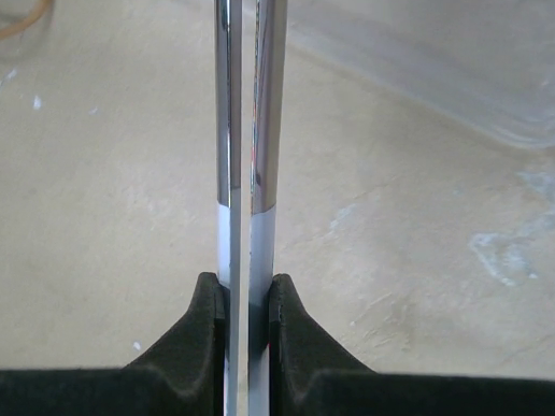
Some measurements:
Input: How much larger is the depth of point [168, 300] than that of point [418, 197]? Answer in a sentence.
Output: The additional distance from the camera to point [168, 300], beyond point [418, 197], is 0.050 m.
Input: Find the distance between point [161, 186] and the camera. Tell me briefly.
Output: The z-distance from the camera to point [161, 186] is 0.265 m.
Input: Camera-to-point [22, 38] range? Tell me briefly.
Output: The scene depth at point [22, 38] is 0.258 m.
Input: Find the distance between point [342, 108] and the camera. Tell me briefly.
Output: The range from the camera to point [342, 108] is 0.232 m.
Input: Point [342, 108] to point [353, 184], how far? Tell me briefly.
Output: The distance from point [342, 108] to point [353, 184] is 0.039 m.
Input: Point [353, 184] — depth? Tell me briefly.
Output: Point [353, 184] appears at a camera distance of 0.242 m.
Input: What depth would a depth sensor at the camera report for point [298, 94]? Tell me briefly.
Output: The picture puts point [298, 94] at a depth of 0.235 m.
